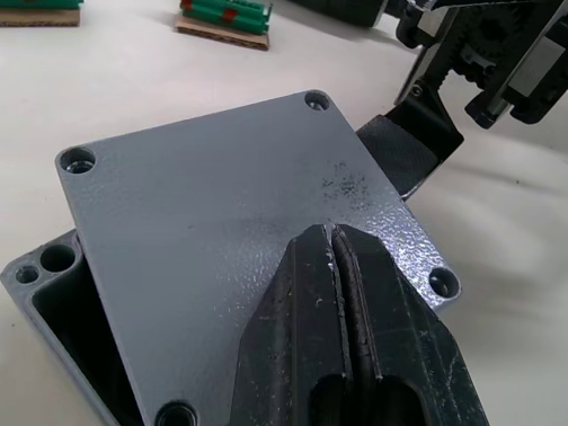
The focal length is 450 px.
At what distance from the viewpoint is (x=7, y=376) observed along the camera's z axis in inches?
4.84

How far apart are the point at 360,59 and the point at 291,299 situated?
218 millimetres

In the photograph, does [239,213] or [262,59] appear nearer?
[239,213]

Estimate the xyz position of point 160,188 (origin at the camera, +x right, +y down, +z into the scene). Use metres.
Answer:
(-0.029, -0.006, 0.106)

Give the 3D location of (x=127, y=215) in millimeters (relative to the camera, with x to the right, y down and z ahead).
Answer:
(-35, 1, 100)

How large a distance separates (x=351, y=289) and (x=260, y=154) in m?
0.055

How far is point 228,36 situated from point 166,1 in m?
0.044

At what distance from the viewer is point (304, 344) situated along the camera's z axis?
0.062 meters

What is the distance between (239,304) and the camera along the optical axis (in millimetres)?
96

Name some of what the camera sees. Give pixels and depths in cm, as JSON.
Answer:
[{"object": "lid", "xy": [254, 262], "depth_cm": 10.2}]

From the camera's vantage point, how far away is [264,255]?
0.104 m

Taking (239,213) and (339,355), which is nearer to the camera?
(339,355)

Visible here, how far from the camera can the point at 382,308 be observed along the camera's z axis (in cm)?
6.6

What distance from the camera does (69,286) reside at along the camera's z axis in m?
0.106

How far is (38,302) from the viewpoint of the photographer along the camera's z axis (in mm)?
101

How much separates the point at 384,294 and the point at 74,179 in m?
0.075

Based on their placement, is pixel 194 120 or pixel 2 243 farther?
pixel 2 243

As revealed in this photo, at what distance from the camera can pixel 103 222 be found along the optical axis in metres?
0.098
